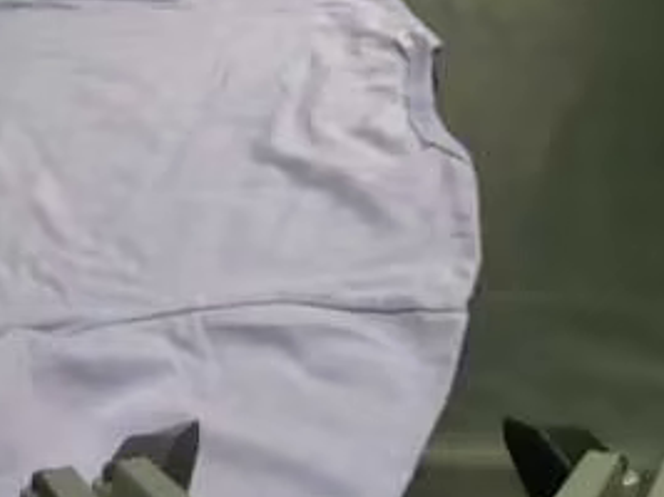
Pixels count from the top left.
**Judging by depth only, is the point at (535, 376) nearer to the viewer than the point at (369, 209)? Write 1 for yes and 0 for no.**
1

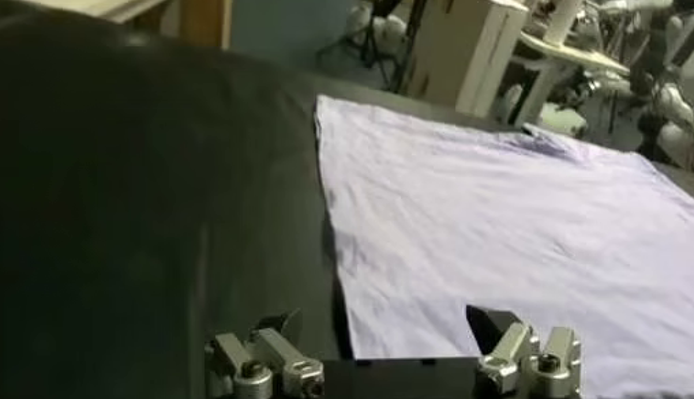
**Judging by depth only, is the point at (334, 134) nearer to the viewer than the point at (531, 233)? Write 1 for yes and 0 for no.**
0

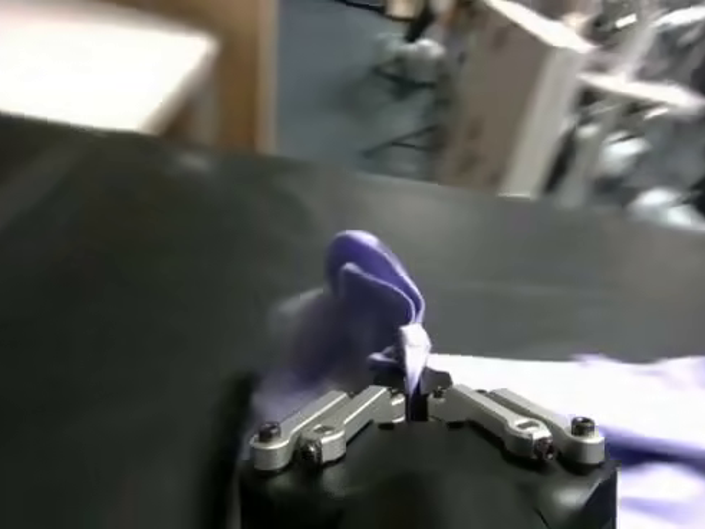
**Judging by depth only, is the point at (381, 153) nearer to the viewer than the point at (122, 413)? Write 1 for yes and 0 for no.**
0

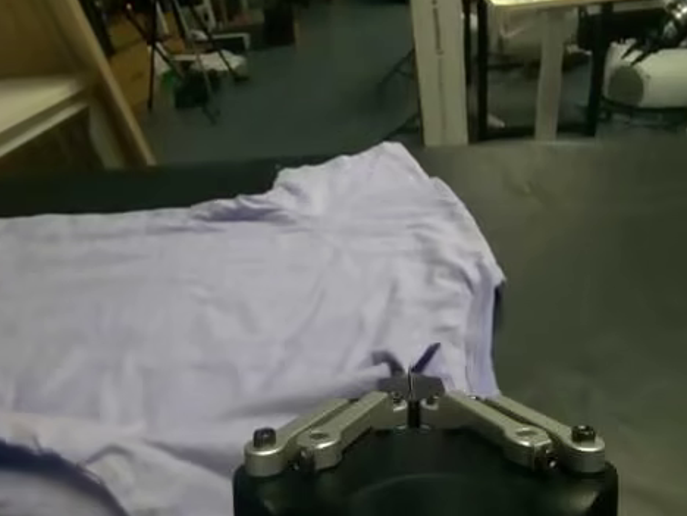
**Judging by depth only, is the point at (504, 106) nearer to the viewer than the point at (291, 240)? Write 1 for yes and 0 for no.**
0

